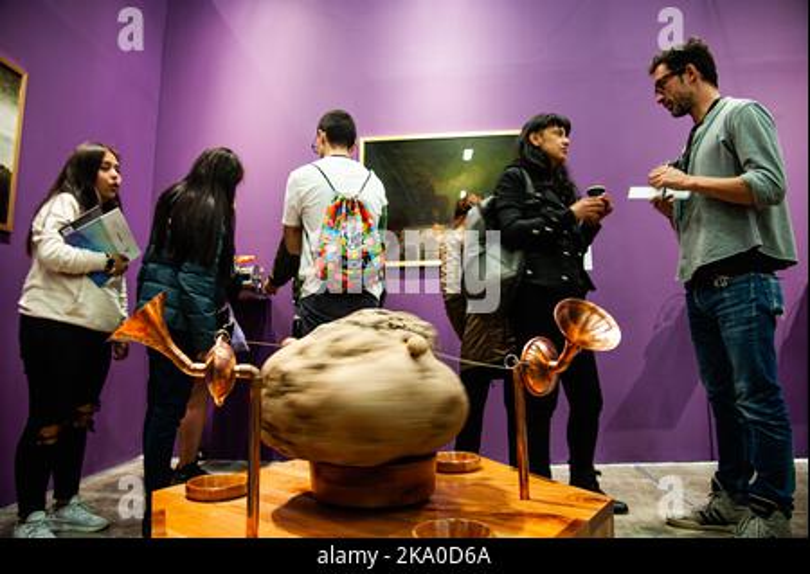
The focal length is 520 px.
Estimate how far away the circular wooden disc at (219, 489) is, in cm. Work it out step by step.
Edge pixels: (184, 489), (247, 485)
Real size ≈ 9.4 cm
Apparent size = √((247 - 184)² + (489 - 485)²) = 63 px
Distance = focal length · real size / apparent size = 520 · 9.4 / 63 = 77.6 cm
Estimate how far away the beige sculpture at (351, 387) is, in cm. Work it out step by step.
Edge pixels: (260, 396), (467, 396)
Real size ≈ 24.7 cm
Apparent size = 467 - 260 = 207 px
Distance = focal length · real size / apparent size = 520 · 24.7 / 207 = 62.0 cm
